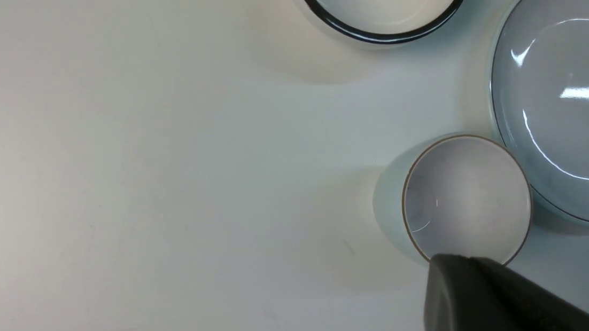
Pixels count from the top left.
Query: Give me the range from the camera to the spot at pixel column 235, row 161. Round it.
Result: 30 cm from the camera.
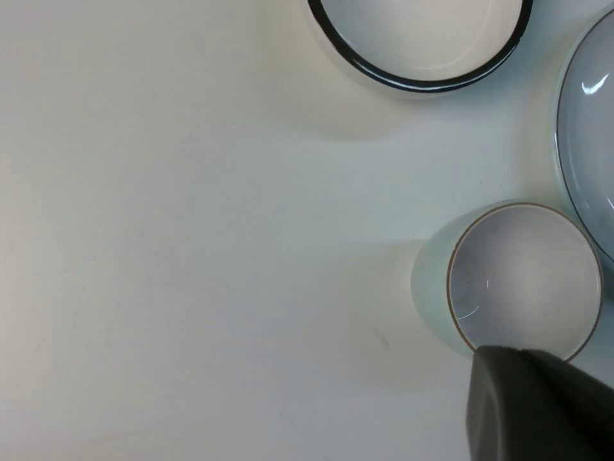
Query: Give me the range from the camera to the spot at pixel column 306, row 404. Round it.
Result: 30 cm from the camera.
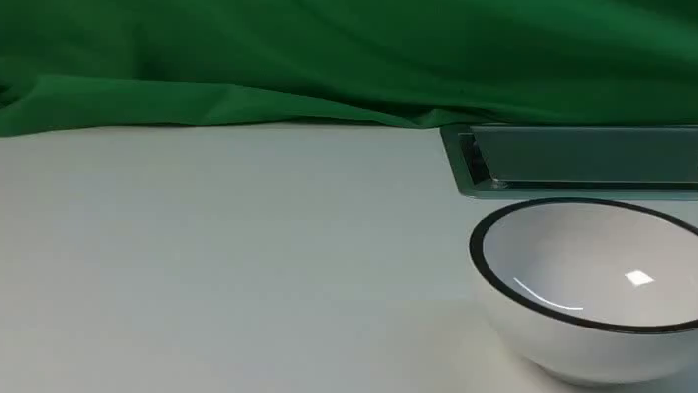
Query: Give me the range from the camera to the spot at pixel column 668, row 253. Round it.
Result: 41 cm from the camera.
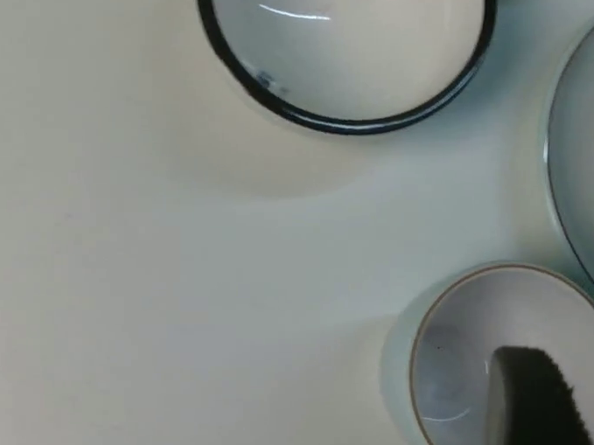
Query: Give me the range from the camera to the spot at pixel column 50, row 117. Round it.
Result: 31 cm from the camera.
